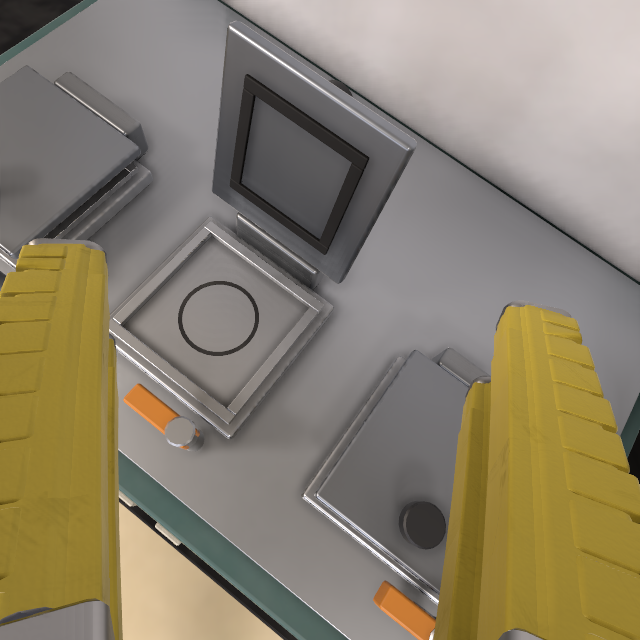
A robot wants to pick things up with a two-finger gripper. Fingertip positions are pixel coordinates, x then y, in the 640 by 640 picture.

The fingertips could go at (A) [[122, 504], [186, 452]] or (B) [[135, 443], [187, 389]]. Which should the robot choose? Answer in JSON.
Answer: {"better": "B", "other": "finger_hits_object"}

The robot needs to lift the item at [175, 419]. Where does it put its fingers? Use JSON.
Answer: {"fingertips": [[146, 444], [191, 398]]}

